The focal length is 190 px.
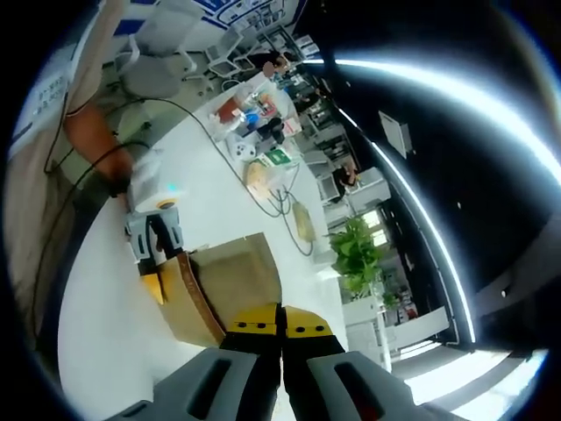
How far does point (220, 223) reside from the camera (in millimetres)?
446

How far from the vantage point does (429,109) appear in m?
1.859

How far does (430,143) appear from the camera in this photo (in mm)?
2329

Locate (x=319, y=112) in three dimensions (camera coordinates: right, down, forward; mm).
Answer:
(1046, -3449, 5501)

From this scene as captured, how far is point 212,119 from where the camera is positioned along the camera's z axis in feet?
1.849

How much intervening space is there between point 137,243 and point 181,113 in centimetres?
199.2

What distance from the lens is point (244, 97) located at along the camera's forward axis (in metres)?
0.570

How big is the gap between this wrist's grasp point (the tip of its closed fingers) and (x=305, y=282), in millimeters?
642

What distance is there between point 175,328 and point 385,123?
4422 millimetres

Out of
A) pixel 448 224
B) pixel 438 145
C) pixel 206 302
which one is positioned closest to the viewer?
pixel 206 302

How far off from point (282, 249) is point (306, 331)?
24.06 inches

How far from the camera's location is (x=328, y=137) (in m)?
5.853

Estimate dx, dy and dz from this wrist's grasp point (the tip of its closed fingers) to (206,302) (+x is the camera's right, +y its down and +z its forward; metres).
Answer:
(-0.094, 0.032, 0.035)

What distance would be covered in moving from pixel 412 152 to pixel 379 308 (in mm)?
3081

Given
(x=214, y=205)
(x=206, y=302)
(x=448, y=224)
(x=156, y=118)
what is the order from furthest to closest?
(x=448, y=224) > (x=156, y=118) > (x=214, y=205) > (x=206, y=302)

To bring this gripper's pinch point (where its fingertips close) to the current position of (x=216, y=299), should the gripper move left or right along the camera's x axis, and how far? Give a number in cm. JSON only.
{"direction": "left", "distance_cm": 7.6}

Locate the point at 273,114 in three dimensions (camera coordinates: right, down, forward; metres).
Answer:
(-0.093, -0.662, 1.088)

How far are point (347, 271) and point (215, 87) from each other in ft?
10.335

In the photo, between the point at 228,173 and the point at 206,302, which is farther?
the point at 228,173

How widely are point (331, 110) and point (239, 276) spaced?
656.8 centimetres

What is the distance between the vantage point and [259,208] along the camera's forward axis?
2.151 feet

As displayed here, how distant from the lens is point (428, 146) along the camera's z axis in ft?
8.031

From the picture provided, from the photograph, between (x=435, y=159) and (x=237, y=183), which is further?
(x=435, y=159)

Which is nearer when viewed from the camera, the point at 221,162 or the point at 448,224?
the point at 221,162

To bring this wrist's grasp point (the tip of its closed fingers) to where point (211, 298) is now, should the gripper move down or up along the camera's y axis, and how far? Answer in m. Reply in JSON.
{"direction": "down", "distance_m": 0.023}

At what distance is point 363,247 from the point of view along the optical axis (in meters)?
0.754

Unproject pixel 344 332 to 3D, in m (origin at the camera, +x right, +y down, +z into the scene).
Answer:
(0.316, 0.661, 0.874)
